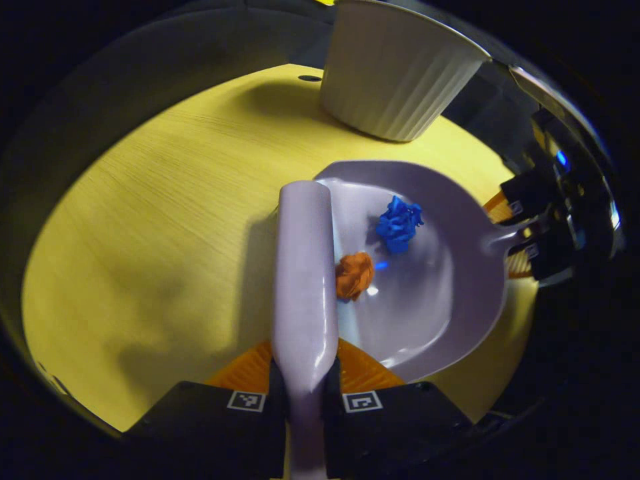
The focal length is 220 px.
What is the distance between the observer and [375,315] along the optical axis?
0.16m

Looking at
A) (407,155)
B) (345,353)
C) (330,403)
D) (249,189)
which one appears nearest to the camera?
(330,403)

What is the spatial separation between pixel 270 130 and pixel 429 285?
0.26m

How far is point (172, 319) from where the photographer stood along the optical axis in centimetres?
12.2

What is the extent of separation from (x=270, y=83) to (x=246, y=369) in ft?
1.47

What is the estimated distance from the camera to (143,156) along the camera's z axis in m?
0.17

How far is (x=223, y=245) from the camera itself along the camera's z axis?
0.16 metres

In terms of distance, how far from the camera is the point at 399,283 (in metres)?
0.17

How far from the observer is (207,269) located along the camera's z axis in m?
0.14

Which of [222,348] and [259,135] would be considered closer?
[222,348]

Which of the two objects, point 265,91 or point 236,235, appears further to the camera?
point 265,91

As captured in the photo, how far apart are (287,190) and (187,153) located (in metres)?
0.15

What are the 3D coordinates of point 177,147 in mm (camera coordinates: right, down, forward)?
(-161, -124, 184)

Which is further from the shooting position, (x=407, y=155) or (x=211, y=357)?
(x=407, y=155)

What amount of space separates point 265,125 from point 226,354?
0.28 metres

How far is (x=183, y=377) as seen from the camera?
107mm

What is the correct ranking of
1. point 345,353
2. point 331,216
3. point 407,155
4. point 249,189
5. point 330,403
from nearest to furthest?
point 330,403, point 345,353, point 331,216, point 249,189, point 407,155

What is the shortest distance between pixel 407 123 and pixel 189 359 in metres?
0.35

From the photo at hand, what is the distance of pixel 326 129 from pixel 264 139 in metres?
0.08

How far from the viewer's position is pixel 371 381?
0.08 m

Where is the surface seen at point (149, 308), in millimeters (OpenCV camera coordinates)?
(-132, 61, 119)

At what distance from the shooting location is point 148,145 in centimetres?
17.7

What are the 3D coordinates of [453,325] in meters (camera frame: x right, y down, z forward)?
(0.127, 0.089, 0.157)
